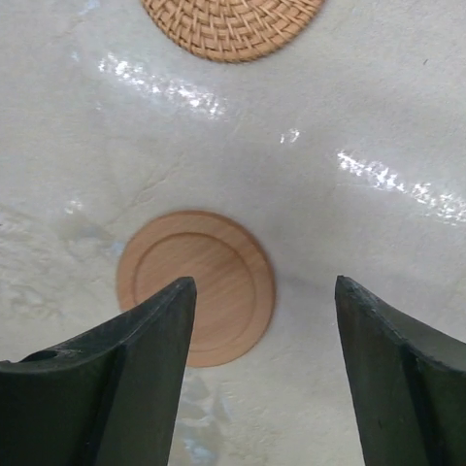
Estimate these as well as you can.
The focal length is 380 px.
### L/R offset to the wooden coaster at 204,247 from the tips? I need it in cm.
Left: 3.2 centimetres.

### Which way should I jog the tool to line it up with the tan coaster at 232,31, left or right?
Left.

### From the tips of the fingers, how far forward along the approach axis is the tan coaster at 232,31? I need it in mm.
~112 millimetres.

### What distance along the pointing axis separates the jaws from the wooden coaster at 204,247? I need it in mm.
~47 millimetres.

